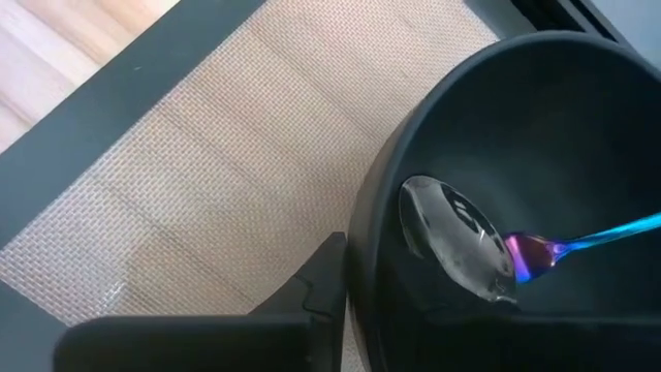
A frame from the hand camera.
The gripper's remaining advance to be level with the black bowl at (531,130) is 4.3 cm.
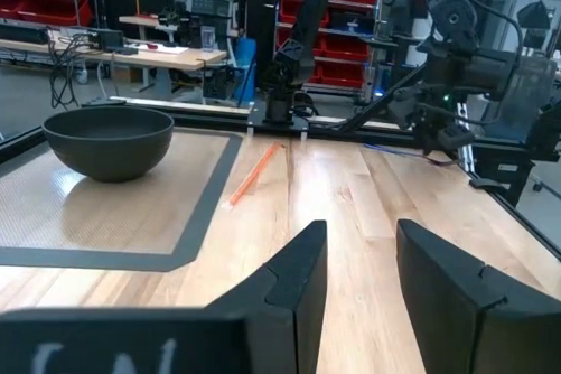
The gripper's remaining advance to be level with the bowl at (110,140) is 30.2 cm.
